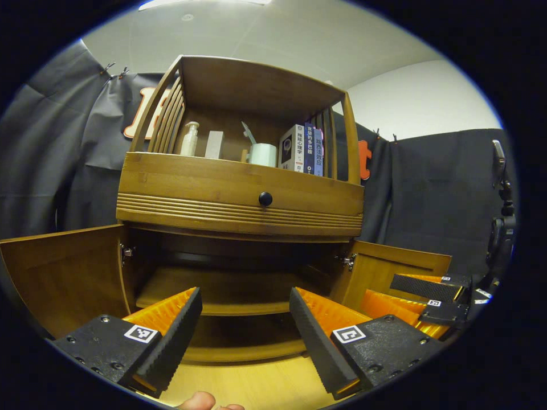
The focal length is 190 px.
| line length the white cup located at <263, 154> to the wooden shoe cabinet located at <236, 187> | 21 centimetres |
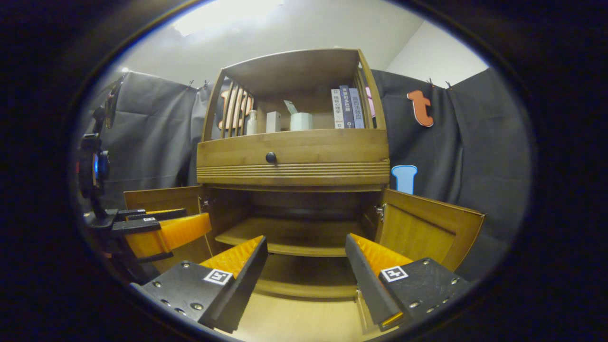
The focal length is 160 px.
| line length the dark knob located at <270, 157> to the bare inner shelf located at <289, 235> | 36 centimetres |
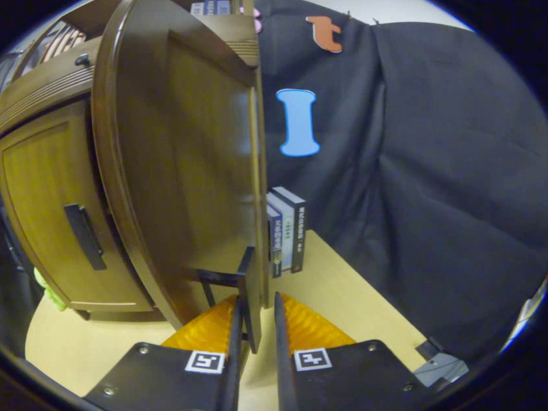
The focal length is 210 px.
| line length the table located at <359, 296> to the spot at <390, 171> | 63 centimetres |
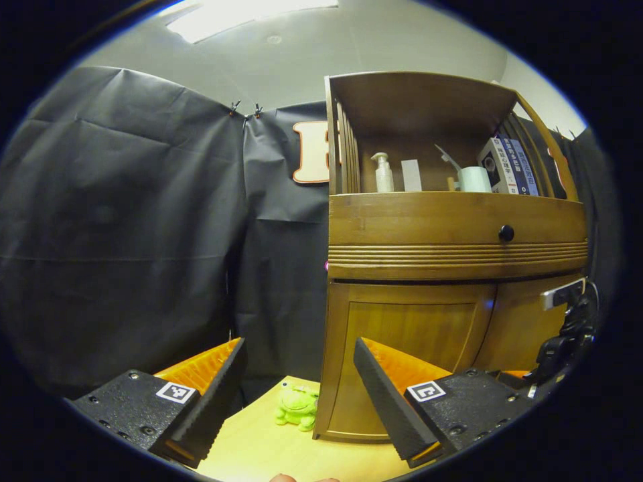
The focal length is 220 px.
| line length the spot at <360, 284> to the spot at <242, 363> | 23 centimetres |
